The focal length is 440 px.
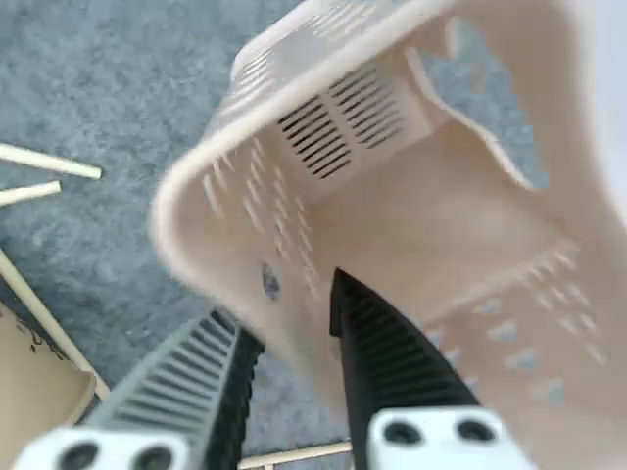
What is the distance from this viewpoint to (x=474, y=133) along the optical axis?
24.9 cm

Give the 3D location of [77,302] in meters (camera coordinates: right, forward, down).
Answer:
(-0.104, 0.205, 0.032)

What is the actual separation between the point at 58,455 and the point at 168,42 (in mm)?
176

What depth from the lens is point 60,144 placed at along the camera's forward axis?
190 mm

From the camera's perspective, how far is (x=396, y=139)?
0.826 ft

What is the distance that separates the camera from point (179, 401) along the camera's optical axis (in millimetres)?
86

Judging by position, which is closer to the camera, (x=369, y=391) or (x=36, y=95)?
(x=369, y=391)

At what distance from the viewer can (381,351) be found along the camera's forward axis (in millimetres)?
93

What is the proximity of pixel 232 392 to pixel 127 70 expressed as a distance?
0.156m

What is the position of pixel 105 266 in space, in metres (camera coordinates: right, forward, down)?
(-0.092, 0.205, 0.016)

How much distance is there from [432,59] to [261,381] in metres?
0.194

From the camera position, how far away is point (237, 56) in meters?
0.202

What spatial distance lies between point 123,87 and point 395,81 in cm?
13.6

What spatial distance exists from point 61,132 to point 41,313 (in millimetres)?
82

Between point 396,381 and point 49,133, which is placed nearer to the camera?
point 396,381

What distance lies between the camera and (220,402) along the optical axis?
88mm

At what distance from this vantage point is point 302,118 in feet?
0.759

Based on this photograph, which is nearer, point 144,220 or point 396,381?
point 396,381

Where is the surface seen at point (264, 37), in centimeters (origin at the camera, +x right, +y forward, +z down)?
(-1.8, 20.1, -8.8)

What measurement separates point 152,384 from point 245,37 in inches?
6.58

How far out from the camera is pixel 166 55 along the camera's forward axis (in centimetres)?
19.8
